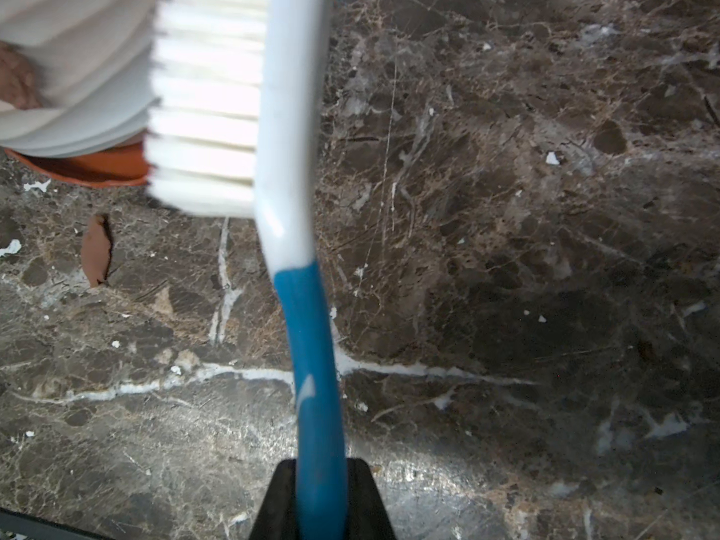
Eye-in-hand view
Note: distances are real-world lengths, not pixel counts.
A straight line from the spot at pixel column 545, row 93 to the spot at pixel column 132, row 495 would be 302 millimeters long.
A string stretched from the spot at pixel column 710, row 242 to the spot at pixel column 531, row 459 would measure 132 millimeters.
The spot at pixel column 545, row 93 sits 195 millimeters from the camera.
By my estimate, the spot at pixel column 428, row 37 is 197 millimeters from the camera.
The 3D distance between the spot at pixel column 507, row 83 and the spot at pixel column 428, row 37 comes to 50 millimeters.
